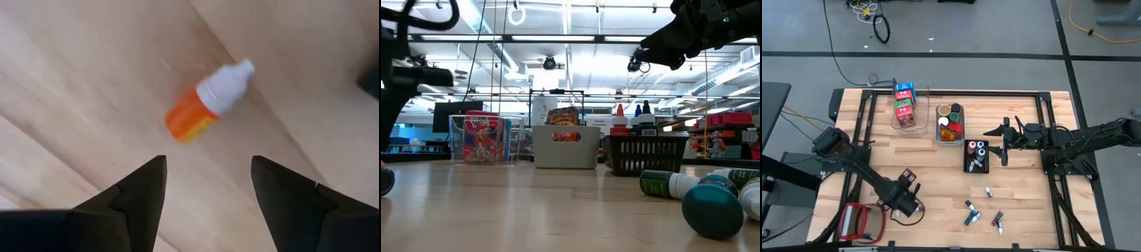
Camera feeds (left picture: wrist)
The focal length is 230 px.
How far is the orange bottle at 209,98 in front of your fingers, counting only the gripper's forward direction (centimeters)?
0.9 cm
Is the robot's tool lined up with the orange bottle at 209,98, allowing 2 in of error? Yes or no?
yes
